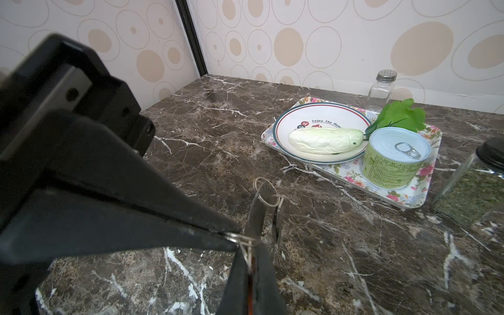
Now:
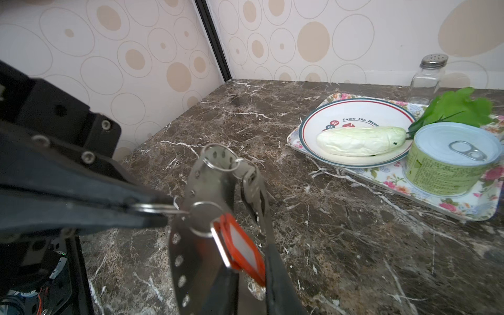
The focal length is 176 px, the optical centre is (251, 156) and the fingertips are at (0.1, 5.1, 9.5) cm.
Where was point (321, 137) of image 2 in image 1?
[292, 135]
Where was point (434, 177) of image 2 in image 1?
[383, 172]
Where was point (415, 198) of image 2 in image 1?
[368, 190]
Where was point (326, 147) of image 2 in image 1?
[297, 144]
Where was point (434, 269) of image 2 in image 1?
[380, 249]
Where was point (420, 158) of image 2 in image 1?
[373, 156]
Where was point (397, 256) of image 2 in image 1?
[353, 240]
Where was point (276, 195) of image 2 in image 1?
[250, 189]
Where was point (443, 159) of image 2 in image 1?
[390, 157]
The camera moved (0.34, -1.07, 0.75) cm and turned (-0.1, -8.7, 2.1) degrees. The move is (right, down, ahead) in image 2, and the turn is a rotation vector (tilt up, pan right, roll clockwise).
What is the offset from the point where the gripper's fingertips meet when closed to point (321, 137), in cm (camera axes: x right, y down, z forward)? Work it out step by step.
Match in image 1: (292, 135)
Lens distortion: small
Without the rotation = (292, 135) rotated by (0.1, 8.7, -2.1) degrees = (321, 132)
Shift in y = 132 - 137 = -5 px, too small to triangulate
Depth: about 31.8 cm
Right of the camera: about 12.6 cm
Down from the camera: about -3.2 cm
Offset = (right, down, depth) - fingertips = (12.6, -3.2, 31.8) - (0.1, 5.1, 9.5) = (12.5, -8.3, 22.3) cm
Between the fingers? no
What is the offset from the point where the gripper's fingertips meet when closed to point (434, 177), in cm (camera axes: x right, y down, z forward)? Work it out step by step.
Match in image 1: (383, 172)
Lens distortion: small
Without the rotation = (383, 172) rotated by (0.1, 8.7, -2.1) degrees = (431, 168)
Shift in y = 168 - 177 = -9 px, too small to triangulate
Depth: about 22.6 cm
Right of the camera: about 23.5 cm
Down from the camera: about 2.5 cm
Offset = (right, down, depth) - fingertips = (23.5, 2.5, 22.6) - (0.1, 5.1, 9.5) = (23.4, -2.6, 13.1) cm
Between the fingers? no
